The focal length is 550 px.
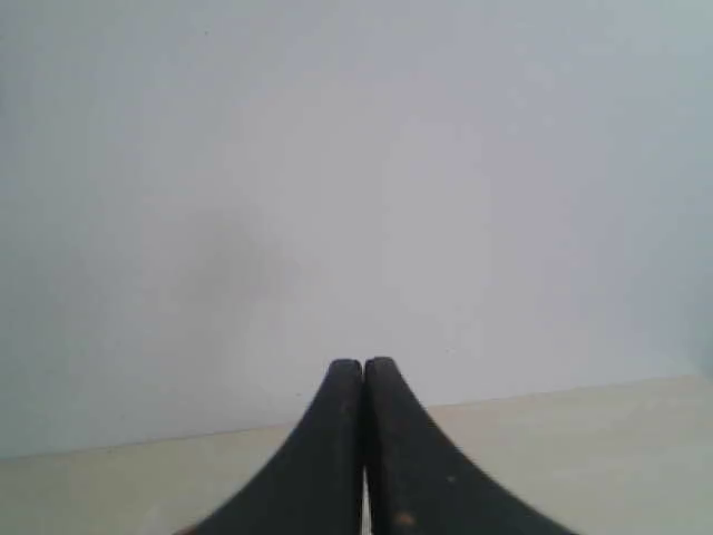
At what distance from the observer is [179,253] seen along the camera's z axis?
68.2 centimetres

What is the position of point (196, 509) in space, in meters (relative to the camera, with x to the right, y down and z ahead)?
(-0.174, 0.292, 0.609)

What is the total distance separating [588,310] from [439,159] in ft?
0.899

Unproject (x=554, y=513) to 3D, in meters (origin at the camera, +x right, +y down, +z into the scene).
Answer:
(0.193, 0.260, 0.537)

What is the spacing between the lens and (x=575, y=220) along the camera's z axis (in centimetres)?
66.9

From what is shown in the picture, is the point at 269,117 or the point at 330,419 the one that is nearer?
the point at 330,419

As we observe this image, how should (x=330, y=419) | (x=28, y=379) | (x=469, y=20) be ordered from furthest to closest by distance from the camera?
(x=28, y=379) → (x=469, y=20) → (x=330, y=419)

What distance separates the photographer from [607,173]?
0.653 m

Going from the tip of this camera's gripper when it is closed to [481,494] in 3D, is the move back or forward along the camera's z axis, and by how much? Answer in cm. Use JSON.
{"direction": "back", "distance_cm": 5.2}

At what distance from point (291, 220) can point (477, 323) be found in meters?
0.272

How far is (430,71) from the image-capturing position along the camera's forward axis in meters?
0.620

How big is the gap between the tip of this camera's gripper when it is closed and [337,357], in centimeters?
61.4

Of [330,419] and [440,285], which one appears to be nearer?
[330,419]

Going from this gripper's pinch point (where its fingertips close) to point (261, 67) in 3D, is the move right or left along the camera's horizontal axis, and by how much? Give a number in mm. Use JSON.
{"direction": "left", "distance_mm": 106}

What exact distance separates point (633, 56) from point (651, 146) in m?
0.105

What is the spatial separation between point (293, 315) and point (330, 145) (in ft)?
0.732

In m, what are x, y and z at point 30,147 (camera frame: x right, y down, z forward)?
(-0.377, -0.113, 0.645)

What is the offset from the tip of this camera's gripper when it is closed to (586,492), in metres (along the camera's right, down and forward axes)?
(0.232, 0.215, 0.438)

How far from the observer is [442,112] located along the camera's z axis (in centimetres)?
63.3

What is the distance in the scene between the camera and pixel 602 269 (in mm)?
686

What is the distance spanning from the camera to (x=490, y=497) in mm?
67

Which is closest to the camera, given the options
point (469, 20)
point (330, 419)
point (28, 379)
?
point (330, 419)

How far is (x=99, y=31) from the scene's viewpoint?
608 millimetres

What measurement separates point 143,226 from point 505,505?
66.8 centimetres

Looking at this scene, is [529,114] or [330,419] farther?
[529,114]

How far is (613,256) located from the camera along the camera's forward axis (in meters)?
0.681

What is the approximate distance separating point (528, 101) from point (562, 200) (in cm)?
12.5
